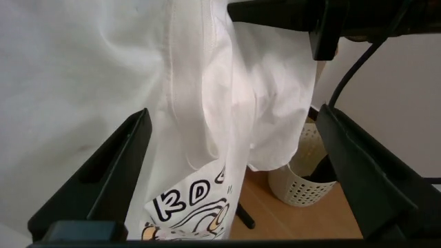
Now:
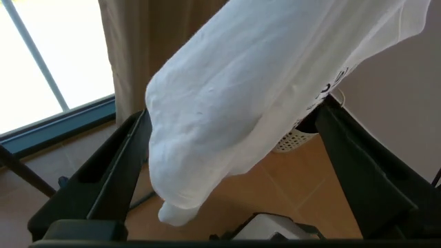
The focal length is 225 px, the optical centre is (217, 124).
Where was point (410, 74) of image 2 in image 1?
[432, 102]
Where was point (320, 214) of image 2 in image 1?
out of view
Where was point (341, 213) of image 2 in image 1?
out of view
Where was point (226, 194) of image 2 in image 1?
out of view
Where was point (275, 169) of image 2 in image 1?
[298, 228]
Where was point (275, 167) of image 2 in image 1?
[298, 225]
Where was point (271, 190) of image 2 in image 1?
out of view
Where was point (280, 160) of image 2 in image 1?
[303, 215]
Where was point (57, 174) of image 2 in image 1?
out of view
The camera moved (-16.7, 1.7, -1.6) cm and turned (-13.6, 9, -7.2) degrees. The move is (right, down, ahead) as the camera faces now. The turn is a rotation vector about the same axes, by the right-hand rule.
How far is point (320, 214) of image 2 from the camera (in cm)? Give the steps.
In image 1: out of view, so can't triangulate
Depth ~ 124.7 cm
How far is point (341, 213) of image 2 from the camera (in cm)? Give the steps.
In image 1: out of view, so can't triangulate
Depth ~ 128.6 cm
